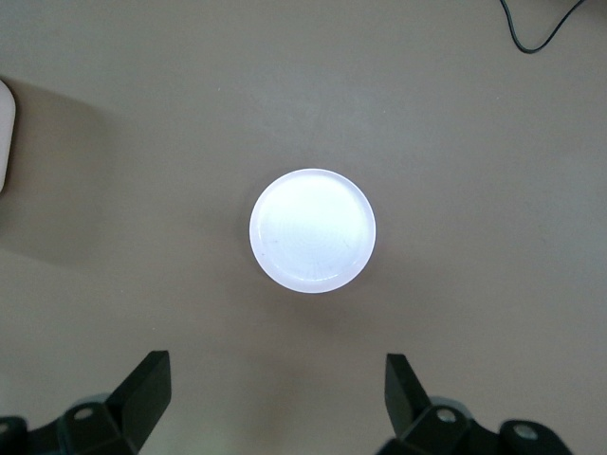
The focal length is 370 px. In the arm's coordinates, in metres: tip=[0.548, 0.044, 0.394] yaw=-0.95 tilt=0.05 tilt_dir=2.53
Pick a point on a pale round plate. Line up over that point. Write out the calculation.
Pale round plate: at (311, 230)
Spot straight below the gripper: (308, 233)
Offset right in the picture ≈ 0.005 m
Offset up in the picture ≈ 0.005 m
Picture right, in the arm's axes = (cos(yaw), sin(yaw)) = (cos(-0.95), sin(-0.95)) = (0.582, -0.813)
Picture up, in the arm's axes = (-sin(yaw), cos(yaw)) = (0.813, 0.582)
Move = offset right × picture right + offset up × picture up = 0.005 × (0.582, -0.813) + 0.005 × (0.813, 0.582) = (0.007, -0.001) m
Target = tip + move = (0.548, 0.044) + (0.007, -0.001) = (0.555, 0.043) m
Length of the move = √(0.007² + (-0.001)²) = 0.007 m
Lined up before moving (within 0.02 m)? 0.007 < 0.02, so yes
